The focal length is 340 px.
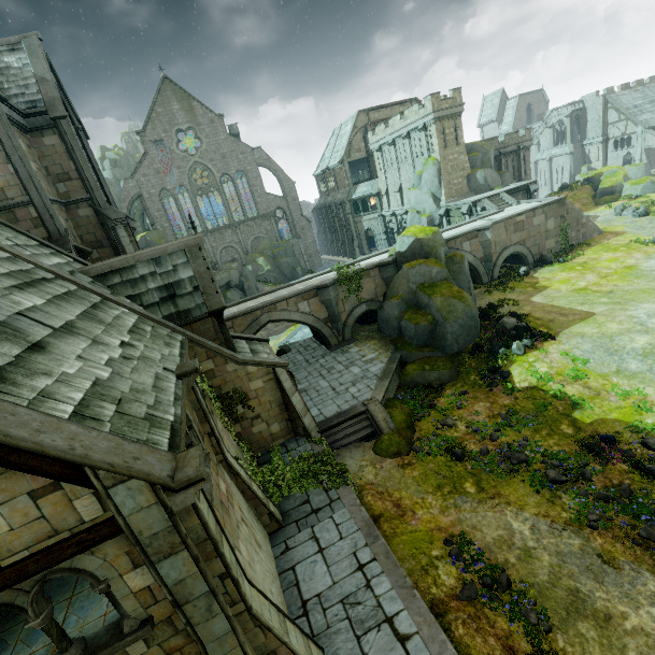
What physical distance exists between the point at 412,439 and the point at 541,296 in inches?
610

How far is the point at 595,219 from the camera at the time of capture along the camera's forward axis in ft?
126

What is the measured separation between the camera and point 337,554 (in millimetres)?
10837

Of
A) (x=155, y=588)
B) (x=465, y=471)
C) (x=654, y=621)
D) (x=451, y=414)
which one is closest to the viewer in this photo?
(x=155, y=588)

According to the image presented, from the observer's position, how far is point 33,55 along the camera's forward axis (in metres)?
17.2

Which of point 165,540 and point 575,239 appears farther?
point 575,239

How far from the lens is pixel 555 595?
9.46 meters

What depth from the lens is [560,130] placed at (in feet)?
217

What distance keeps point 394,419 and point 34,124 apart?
23.3 m

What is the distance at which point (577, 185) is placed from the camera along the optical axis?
47845mm

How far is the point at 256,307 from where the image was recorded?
2295 centimetres

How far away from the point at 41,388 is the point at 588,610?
13594mm

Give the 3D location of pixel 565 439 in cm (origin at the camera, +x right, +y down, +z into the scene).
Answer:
(961, 453, 1411)

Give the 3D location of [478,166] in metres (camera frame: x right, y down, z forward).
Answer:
(16.95, -18.18, 39.10)

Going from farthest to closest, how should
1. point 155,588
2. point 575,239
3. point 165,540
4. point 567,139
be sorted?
point 567,139 → point 575,239 → point 155,588 → point 165,540

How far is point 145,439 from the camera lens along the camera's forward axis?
6202 mm

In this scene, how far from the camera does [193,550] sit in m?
5.70

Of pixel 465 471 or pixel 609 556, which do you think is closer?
pixel 609 556

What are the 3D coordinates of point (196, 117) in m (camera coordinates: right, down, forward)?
(-18.26, -29.12, 47.45)

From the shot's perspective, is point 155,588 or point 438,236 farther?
point 438,236

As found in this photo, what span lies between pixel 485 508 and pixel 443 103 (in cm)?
3850

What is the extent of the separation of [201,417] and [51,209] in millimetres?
13189

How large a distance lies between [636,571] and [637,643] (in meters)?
1.83
